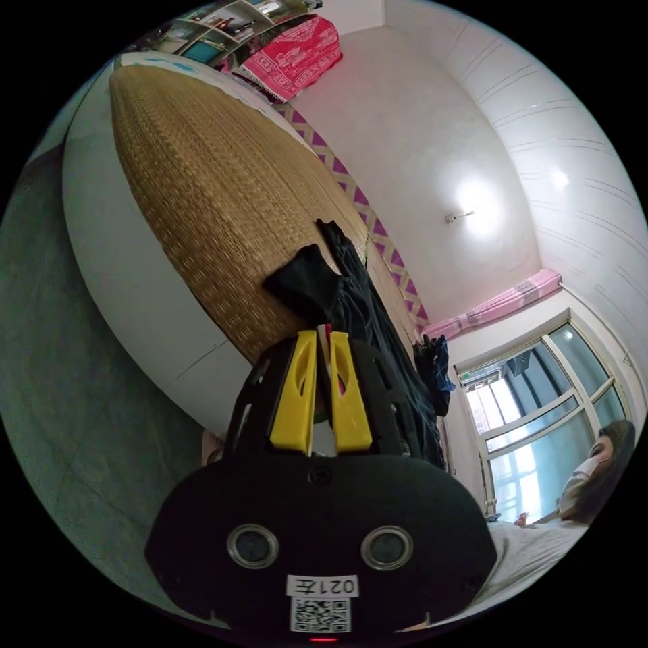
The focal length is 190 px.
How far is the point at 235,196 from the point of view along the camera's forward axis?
174 millimetres

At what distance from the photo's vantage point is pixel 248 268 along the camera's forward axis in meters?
0.17

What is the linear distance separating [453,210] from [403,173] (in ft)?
2.16

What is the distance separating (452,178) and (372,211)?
37.66 inches

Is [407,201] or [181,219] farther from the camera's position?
[407,201]

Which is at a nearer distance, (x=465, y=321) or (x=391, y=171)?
(x=391, y=171)

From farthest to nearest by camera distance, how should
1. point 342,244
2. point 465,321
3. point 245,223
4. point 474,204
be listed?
1. point 465,321
2. point 474,204
3. point 342,244
4. point 245,223

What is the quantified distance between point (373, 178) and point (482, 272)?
1.64 metres

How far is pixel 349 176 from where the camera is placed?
1553 millimetres

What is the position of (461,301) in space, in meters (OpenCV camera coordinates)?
(1.699, -0.364, 2.037)

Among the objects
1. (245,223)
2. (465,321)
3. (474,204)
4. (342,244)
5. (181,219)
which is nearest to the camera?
(181,219)

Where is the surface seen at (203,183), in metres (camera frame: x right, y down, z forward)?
(-0.126, -0.149, 0.135)

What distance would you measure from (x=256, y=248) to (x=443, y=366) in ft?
3.15

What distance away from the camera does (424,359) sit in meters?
0.89

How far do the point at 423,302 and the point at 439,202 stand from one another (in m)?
1.20

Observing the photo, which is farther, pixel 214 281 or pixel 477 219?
pixel 477 219

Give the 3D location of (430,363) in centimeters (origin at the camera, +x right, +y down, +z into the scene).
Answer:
(51.4, 16.4, 84.9)

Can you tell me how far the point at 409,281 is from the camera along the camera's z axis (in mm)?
2105

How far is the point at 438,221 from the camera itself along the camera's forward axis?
163.2cm

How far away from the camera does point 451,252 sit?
1779 millimetres

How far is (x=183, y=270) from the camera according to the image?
0.14 m

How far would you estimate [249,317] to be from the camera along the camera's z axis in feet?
0.56

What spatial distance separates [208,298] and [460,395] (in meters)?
2.03
